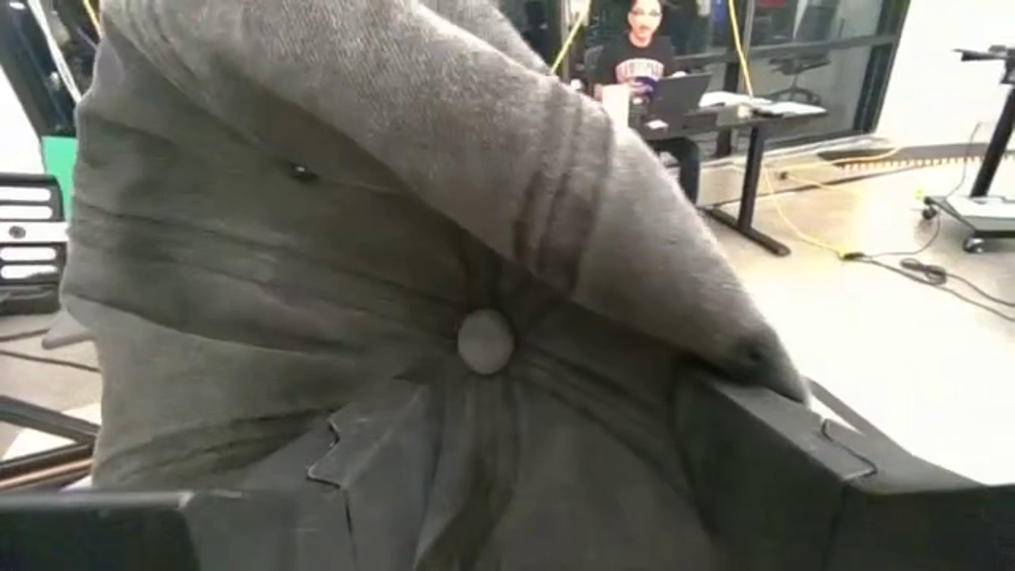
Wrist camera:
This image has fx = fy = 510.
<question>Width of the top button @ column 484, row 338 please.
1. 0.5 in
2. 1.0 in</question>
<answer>1. 0.5 in</answer>
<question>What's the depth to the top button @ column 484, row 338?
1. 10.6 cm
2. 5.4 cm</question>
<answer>1. 10.6 cm</answer>
